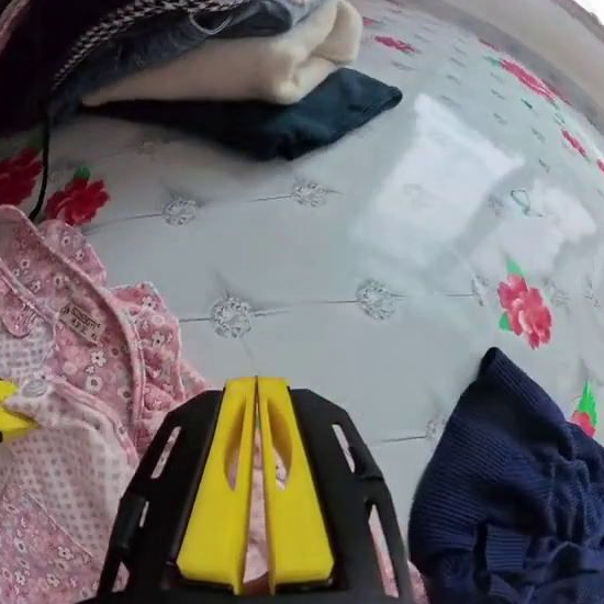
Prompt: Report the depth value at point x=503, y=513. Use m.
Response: 0.178 metres

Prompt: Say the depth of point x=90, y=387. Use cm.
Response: 17.5 centimetres

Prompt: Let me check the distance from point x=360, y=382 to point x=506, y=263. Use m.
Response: 0.220 metres

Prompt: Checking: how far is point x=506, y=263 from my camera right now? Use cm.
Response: 30.0 centimetres

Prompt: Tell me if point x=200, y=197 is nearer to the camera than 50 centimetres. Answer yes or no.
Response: yes

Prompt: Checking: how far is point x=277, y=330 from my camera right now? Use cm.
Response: 22.9 centimetres

